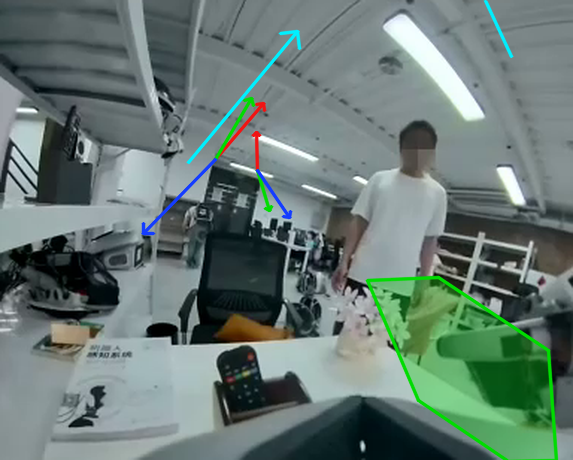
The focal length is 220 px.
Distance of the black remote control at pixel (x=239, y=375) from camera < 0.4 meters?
yes

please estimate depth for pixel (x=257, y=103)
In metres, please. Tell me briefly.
From where the picture was taken, pixel (x=257, y=103) is about 3.62 meters away.

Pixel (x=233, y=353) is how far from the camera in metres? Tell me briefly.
The distance from the camera to pixel (x=233, y=353) is 0.23 meters.

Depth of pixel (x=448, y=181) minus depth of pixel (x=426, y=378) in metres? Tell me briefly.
Depth-wise, pixel (x=448, y=181) exceeds pixel (x=426, y=378) by 3.37 meters.

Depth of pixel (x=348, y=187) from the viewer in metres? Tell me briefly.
From the viewpoint of this photo, pixel (x=348, y=187) is 5.50 meters away.

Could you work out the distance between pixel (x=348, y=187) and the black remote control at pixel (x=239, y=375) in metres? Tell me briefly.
The estimated distance from the black remote control at pixel (x=239, y=375) to pixel (x=348, y=187) is 5.64 meters.

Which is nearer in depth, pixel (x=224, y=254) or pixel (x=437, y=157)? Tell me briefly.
Of pixel (x=437, y=157) and pixel (x=224, y=254), the one nearer the lens is pixel (x=224, y=254).

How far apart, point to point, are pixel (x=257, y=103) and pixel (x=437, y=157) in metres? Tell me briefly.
Pixel (x=257, y=103) and pixel (x=437, y=157) sit about 3.01 meters from each other.

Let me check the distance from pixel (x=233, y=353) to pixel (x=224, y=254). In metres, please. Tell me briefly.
The estimated distance from pixel (x=224, y=254) to pixel (x=233, y=353) is 1.19 meters.

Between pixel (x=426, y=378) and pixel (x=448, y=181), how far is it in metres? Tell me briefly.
The segment joining pixel (x=448, y=181) and pixel (x=426, y=378) has a length of 4.61 meters.

